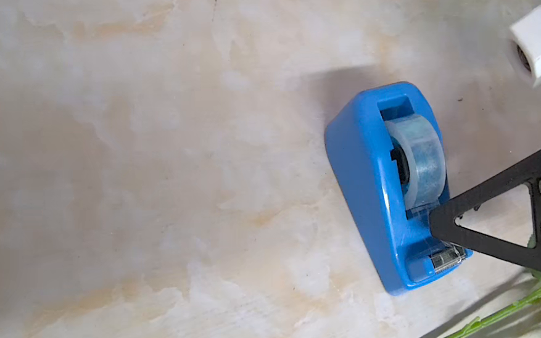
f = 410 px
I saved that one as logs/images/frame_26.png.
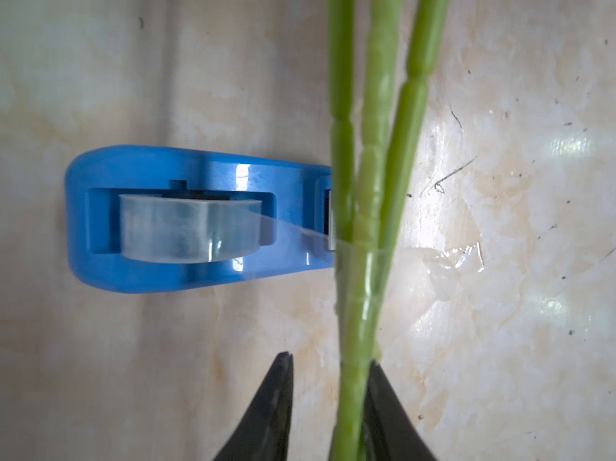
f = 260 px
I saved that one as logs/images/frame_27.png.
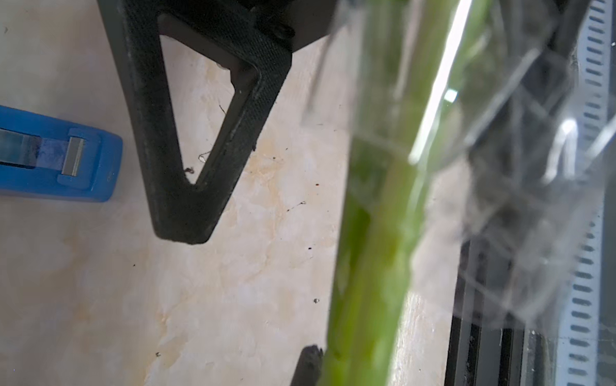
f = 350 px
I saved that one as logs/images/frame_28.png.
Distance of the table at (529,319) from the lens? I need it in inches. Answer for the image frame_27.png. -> about 6.9 in
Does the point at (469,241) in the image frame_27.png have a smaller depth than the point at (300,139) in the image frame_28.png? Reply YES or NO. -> YES
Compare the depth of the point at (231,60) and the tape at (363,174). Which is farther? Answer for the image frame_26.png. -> the point at (231,60)
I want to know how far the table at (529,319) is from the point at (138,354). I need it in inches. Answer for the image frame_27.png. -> about 9.9 in
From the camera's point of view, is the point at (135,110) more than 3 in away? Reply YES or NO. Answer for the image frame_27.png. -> YES
